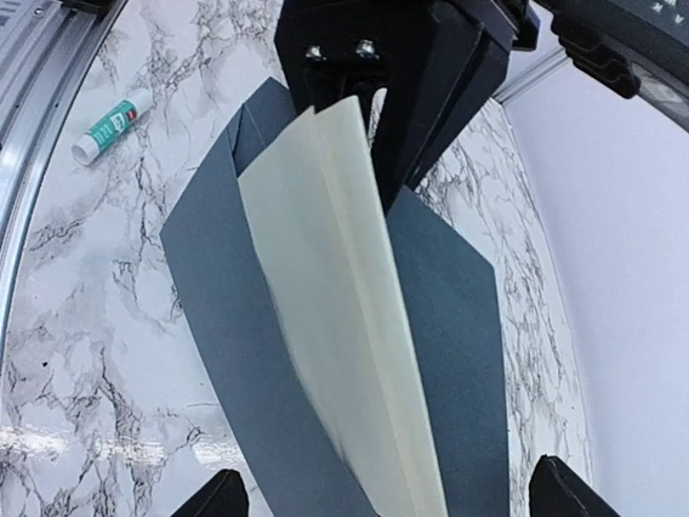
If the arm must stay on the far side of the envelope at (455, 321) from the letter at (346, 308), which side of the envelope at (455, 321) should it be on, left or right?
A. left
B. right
B. right
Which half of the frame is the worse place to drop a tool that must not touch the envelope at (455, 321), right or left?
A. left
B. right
B. right
